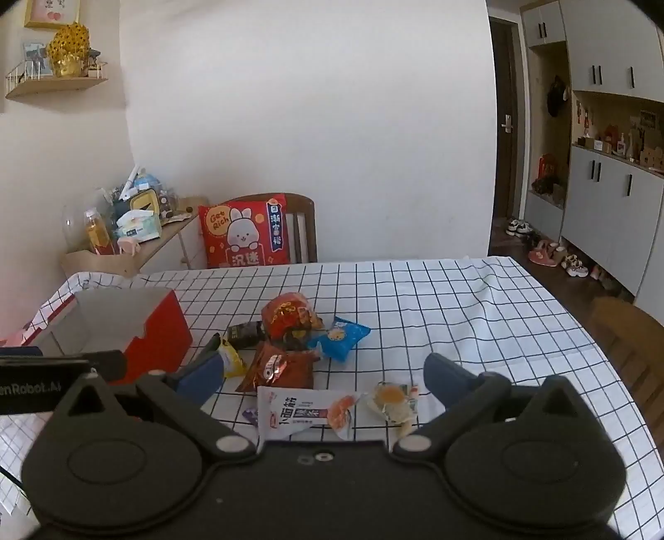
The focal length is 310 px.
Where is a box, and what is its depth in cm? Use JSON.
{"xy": [116, 329], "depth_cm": 50.6}
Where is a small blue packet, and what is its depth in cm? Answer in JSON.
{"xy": [335, 344], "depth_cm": 42.8}
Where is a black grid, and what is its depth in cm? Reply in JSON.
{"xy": [485, 314], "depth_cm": 48.5}
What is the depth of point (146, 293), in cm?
46.4
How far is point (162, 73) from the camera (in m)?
0.956
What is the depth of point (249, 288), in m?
0.640
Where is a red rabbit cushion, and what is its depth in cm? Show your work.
Location: (245, 233)
Endpoints: (202, 235), (286, 228)
Apparent size = √((286 - 202)² + (235 - 228)²) = 84 px
Real size ≈ 34.0 cm
Distance = focal length × real size / apparent size = 310 × 34.0 / 84 = 125.5 cm
